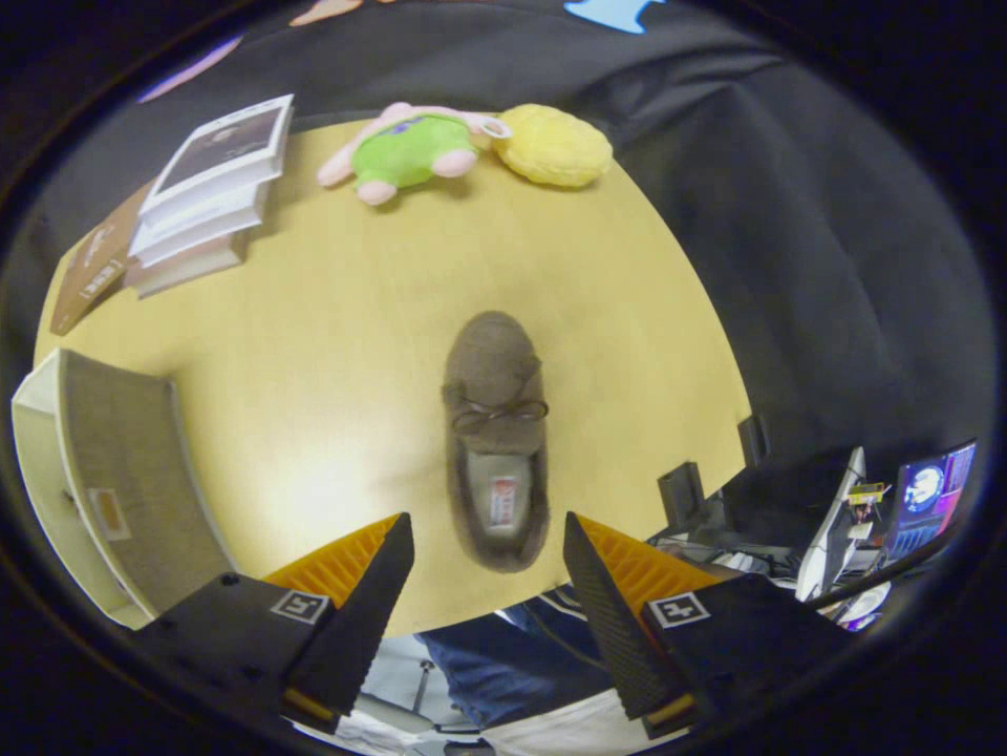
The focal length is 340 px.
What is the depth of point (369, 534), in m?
0.118
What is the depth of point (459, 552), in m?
0.282
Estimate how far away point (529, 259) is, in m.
0.368
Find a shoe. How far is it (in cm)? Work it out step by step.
Pixel: (493, 369)
Opposite edges: (447, 445), (544, 439)
Span in pixels = sqrt((544 - 447)**2 + (445 - 439)**2) = 97 px
True span ~ 7.1 cm
Distance = focal length * true span / span in pixels = 340 * 7.1 / 97 = 24.9 cm
